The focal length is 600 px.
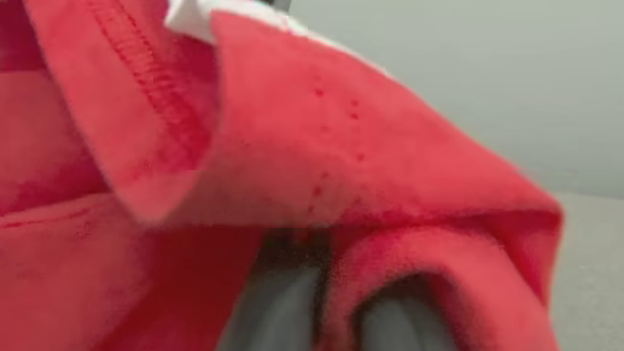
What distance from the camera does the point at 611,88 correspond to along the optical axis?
34.31 inches

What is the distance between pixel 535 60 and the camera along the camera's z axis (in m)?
0.822

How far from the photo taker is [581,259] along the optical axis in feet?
1.559

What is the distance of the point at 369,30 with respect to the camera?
759 millimetres
